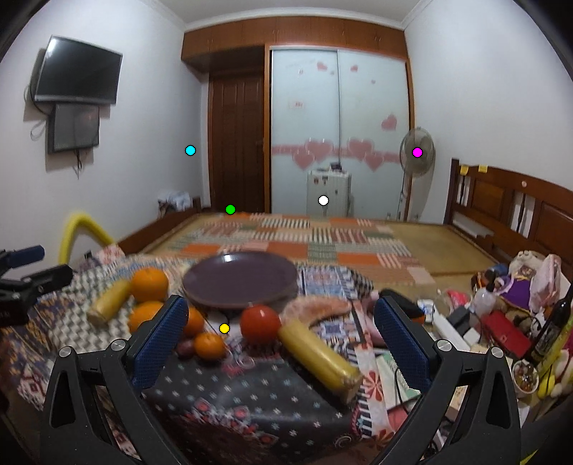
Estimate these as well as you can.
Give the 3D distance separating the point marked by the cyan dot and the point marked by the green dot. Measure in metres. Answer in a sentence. My estimate is 0.99 m.
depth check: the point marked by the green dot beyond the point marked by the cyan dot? yes
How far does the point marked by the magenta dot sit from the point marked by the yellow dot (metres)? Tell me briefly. Best guess: 1.87 m.
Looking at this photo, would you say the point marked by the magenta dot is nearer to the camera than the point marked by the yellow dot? no
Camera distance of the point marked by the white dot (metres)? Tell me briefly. 1.87 m, roughly.
